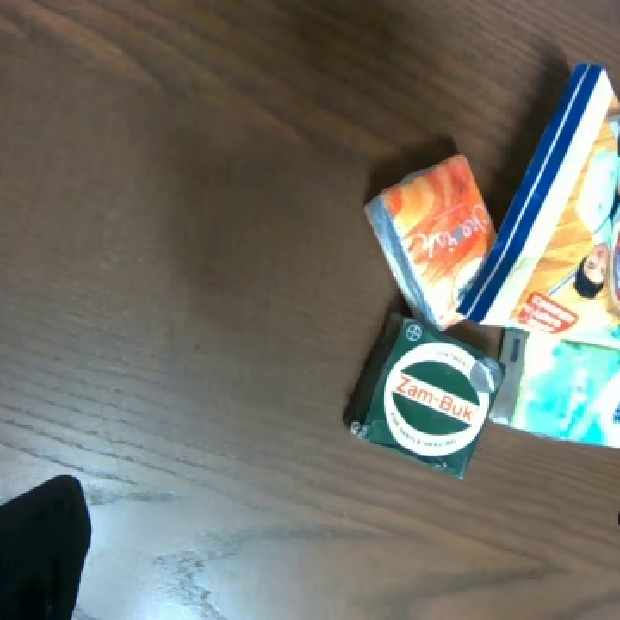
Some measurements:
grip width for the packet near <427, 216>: 0.053 m.
